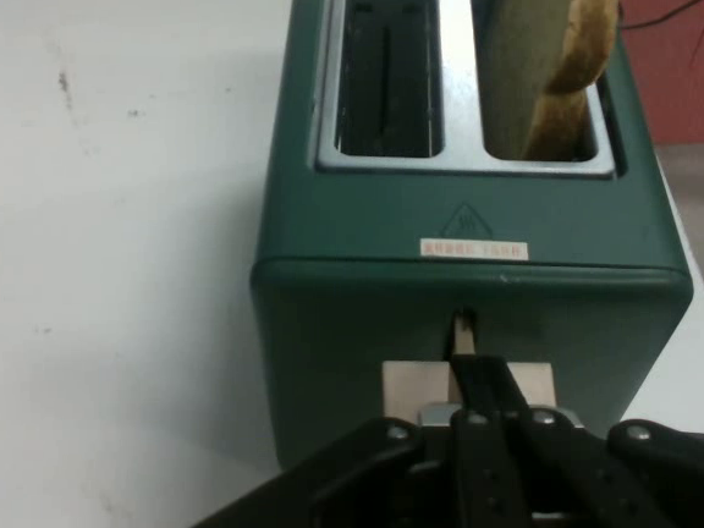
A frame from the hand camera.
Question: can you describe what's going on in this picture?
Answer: a dark green toaster with a silver metal top sits on a white surface, with bread sticking out of one slot. a black gripper reaches in from the bottom of the view, right by the toaster's lever. there's a bit of red in the top right corner.

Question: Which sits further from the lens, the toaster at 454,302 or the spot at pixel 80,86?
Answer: spot at pixel 80,86

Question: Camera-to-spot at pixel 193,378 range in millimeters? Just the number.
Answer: 354

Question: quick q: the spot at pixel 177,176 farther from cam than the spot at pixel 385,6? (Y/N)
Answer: Y

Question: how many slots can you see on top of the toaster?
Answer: there are two slots.

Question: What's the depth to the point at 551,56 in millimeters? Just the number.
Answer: 224

